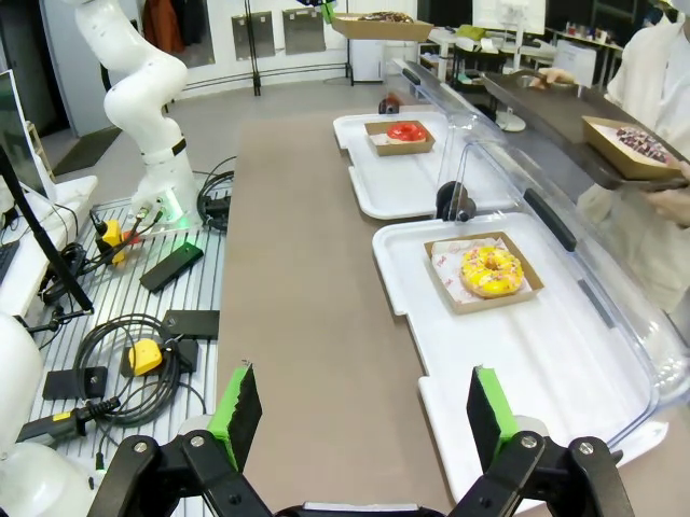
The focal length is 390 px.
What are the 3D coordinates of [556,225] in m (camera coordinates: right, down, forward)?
(0.205, -0.040, 0.342)

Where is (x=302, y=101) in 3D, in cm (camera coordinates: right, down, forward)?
(-40.4, -152.1, 336.0)

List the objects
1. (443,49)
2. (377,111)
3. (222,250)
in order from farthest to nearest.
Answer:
(443,49)
(377,111)
(222,250)

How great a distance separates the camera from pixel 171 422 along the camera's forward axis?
559 mm

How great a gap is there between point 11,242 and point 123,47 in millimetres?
633

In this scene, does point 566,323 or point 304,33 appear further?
point 304,33

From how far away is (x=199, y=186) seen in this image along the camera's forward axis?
103.6 centimetres

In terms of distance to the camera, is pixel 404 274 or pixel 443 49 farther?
pixel 443 49

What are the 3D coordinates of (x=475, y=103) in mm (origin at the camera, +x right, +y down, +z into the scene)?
(1126, -1419, 3068)

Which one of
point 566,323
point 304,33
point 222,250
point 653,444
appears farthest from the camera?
point 304,33

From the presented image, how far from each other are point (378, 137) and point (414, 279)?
47.8cm

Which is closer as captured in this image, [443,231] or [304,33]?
[443,231]

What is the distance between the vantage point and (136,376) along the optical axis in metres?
0.610

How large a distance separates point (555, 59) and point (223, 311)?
10.893 feet

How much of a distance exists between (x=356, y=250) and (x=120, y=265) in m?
0.599

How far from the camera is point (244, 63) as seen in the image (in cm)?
354.4

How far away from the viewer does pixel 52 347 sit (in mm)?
653

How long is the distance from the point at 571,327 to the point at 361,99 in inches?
129.98

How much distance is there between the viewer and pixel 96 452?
49.7 centimetres

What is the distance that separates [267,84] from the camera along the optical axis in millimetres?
3777

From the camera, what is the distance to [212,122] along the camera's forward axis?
123.25 inches

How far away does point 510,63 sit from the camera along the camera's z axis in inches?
115.41

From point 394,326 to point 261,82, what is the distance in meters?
3.920
